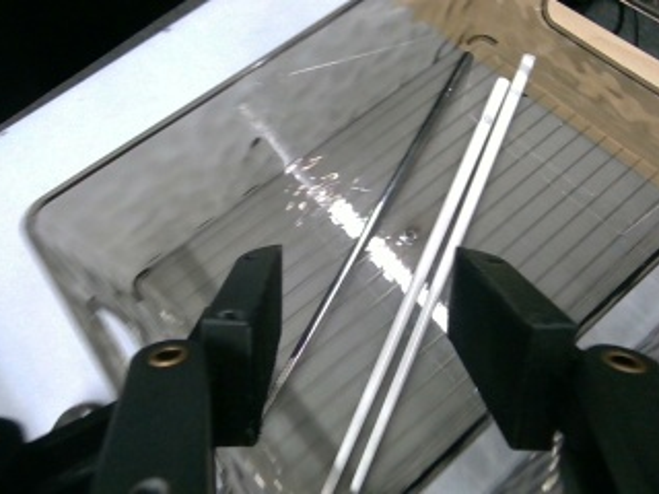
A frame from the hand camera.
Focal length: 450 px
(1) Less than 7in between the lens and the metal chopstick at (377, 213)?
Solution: No.
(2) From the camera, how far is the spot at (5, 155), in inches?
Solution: 10.8in.
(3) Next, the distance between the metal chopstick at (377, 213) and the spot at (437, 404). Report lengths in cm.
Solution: 9.6cm.
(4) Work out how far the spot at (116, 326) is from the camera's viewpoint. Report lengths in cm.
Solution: 16.9cm.
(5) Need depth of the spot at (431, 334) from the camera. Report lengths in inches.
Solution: 8.0in.
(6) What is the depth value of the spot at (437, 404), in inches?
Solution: 7.6in.
